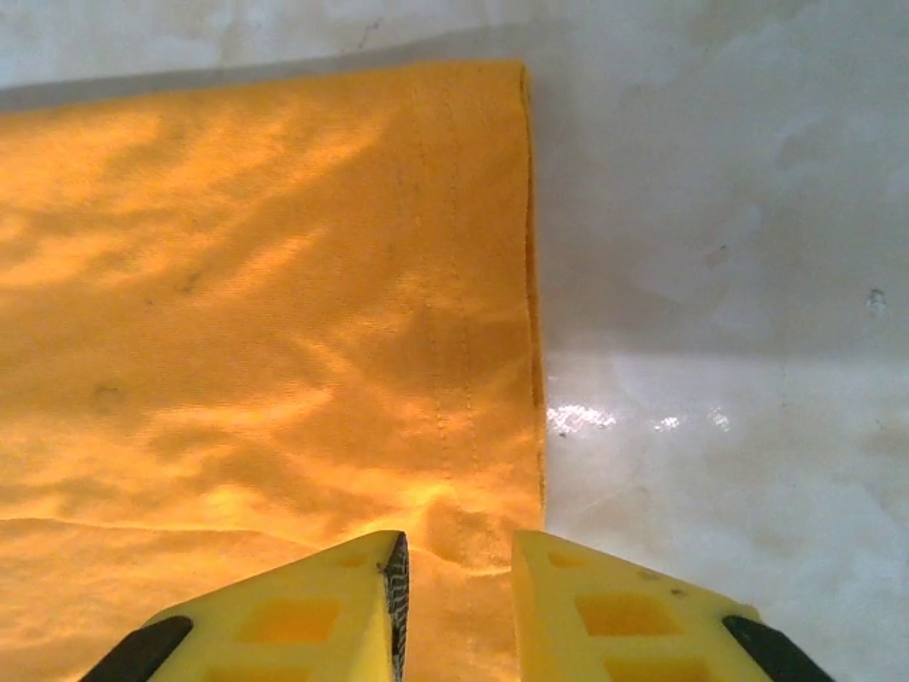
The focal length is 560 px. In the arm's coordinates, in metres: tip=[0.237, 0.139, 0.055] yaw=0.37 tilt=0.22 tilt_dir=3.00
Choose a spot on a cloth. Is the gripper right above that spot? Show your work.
Cloth: pixel (270, 348)
Where the gripper would land: (490, 435)
Error right in the picture ≈ -0.054 m
Error up in the picture ≈ 0.020 m
Picture right, in the arm's axes = (cos(yaw), sin(yaw)) = (cos(0.37), sin(0.37)) = (0.932, 0.362)
Picture up, in the arm's axes = (-sin(yaw), cos(yaw)) = (-0.362, 0.932)
Move = error right * picture right + error up * picture up = -0.054 * (0.932, 0.362) + 0.020 * (-0.362, 0.932) = (-0.058, -0.001) m
Goal = tip + move = (0.237, 0.139) + (-0.058, -0.001) = (0.179, 0.138) m
Distance to move = sqrt((-0.058)^2 + (-0.001)^2) = 0.058 m
Lined up (within 0.02 m)? 0.058 >= 0.02, so no
